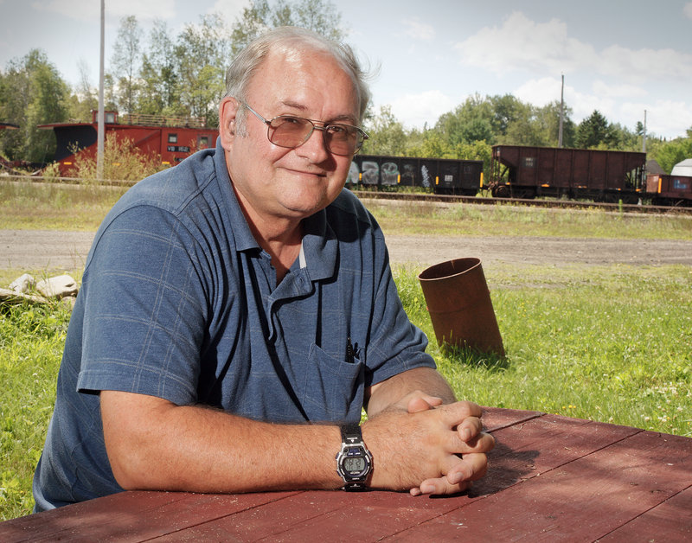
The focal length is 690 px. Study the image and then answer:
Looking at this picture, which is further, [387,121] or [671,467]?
[387,121]

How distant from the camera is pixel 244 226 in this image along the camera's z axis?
6.38 feet

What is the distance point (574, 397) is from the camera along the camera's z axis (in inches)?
184

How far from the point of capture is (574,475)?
1.74 m

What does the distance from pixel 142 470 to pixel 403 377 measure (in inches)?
37.9

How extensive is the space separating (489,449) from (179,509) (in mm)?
776

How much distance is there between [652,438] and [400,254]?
423 inches

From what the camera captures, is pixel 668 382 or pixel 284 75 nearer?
pixel 284 75

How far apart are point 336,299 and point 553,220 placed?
1930 cm

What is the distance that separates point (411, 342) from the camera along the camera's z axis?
7.68 ft

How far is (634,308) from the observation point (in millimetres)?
8266

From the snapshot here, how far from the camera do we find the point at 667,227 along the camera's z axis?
20438mm

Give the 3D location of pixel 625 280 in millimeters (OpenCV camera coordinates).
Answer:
(4435, 144, 10992)

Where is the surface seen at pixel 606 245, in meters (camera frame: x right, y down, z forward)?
(6.02, -0.59, 16.02)

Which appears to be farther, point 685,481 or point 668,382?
point 668,382

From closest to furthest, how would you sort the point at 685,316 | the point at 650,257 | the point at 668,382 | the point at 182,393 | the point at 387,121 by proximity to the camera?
1. the point at 182,393
2. the point at 668,382
3. the point at 685,316
4. the point at 650,257
5. the point at 387,121

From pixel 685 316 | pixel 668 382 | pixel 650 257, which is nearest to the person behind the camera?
pixel 668 382

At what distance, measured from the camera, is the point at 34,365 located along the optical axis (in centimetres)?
485

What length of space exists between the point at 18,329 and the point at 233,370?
4.25 metres

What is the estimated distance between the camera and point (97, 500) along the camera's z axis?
144 centimetres

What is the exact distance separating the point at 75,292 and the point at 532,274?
7.39 meters

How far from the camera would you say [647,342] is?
6.32 metres

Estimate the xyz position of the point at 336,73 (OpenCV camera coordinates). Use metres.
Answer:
(-0.03, -0.59, 2.05)
